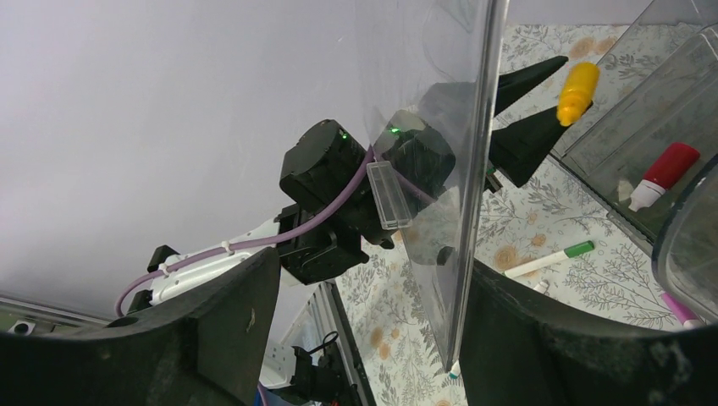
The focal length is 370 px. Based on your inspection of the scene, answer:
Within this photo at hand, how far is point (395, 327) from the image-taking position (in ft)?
2.186

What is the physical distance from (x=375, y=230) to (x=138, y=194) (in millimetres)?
654

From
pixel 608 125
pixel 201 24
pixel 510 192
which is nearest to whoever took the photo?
pixel 608 125

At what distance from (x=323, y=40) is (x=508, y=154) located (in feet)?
1.876

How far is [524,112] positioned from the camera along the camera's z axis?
61.9 centimetres

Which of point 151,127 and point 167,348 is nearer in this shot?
point 167,348

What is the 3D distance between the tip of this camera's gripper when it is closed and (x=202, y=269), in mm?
305

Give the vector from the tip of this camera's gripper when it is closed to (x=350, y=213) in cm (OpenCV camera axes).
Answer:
(-1.0, -1.3, 16.4)

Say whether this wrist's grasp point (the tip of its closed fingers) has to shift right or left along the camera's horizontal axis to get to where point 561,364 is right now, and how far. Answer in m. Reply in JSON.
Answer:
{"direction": "right", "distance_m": 0.033}

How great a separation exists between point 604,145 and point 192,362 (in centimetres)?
54.3

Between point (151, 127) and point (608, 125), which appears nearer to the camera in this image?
point (608, 125)

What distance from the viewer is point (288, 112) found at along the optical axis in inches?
30.65

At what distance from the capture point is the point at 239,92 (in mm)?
734

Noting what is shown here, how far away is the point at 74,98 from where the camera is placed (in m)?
0.659

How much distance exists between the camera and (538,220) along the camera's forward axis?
509 mm

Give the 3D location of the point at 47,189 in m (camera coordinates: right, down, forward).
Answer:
(-0.619, -0.036, 0.712)

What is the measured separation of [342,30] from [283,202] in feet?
1.298

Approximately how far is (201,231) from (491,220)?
0.620 m

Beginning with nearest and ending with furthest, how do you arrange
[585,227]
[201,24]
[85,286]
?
[585,227] → [201,24] → [85,286]

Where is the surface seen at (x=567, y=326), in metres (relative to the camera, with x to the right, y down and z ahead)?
(0.037, 0.022, 0.066)

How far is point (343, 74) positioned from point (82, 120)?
0.508 metres

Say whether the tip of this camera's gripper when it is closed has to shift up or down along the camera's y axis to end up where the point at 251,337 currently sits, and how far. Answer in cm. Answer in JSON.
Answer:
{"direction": "down", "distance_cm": 2.1}

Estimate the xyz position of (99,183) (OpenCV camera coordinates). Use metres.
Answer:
(-0.533, -0.047, 0.735)

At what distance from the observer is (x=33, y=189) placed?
70.5 centimetres

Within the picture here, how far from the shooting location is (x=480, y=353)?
3.95 inches

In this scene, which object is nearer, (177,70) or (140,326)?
(140,326)

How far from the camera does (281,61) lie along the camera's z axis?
731 mm
